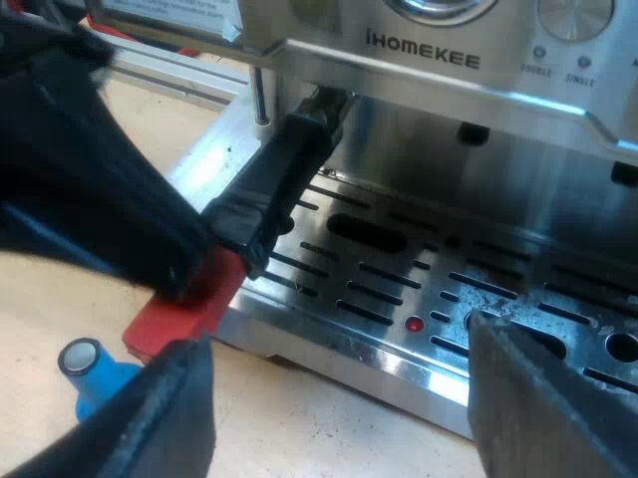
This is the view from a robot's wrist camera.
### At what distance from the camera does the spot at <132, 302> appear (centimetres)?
44.2 centimetres

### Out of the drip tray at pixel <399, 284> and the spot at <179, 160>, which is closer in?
the drip tray at pixel <399, 284>

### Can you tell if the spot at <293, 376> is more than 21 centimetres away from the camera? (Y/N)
Y

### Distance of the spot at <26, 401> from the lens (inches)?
15.5 inches

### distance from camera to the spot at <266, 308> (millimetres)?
371 millimetres

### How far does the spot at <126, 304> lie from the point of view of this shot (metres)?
0.441 metres

